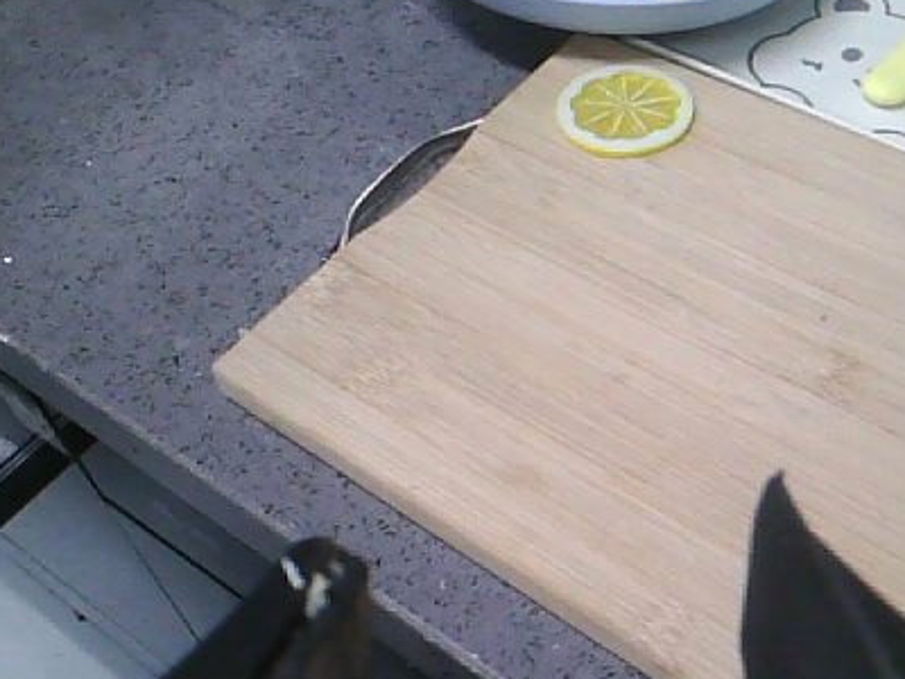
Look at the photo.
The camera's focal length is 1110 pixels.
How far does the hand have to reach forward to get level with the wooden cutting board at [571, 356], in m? 0.266
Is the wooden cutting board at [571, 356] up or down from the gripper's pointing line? down
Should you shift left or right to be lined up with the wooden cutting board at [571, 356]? right
